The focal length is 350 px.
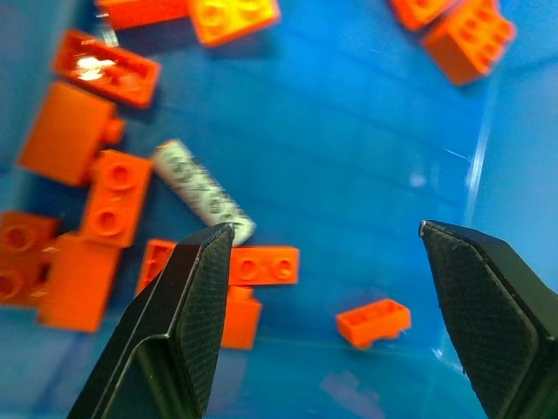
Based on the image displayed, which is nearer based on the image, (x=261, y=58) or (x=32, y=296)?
(x=32, y=296)

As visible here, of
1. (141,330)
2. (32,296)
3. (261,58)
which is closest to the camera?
(141,330)

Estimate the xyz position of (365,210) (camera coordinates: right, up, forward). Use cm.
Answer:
(5.0, -0.1, 19.1)

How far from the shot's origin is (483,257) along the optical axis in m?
0.074

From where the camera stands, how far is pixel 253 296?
0.164 meters

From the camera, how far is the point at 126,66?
0.135 metres

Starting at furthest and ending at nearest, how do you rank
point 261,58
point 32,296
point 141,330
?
point 261,58, point 32,296, point 141,330

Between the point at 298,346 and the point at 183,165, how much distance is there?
0.105 m

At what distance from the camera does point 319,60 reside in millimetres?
177

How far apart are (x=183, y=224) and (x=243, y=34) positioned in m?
0.091

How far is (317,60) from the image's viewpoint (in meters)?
0.177

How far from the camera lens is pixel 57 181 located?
0.428ft

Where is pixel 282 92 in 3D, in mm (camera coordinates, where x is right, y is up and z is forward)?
(4, 58, 171)

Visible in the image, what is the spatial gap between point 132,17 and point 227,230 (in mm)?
99

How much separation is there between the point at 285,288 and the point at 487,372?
0.109 metres

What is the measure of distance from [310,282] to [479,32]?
16.5cm

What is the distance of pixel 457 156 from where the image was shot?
21.4 centimetres

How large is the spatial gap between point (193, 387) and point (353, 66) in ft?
0.566

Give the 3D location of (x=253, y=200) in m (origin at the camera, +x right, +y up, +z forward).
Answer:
(-0.010, 0.004, 0.166)

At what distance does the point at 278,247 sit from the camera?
166mm

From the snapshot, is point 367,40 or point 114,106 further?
point 367,40

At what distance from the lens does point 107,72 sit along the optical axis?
0.132 meters
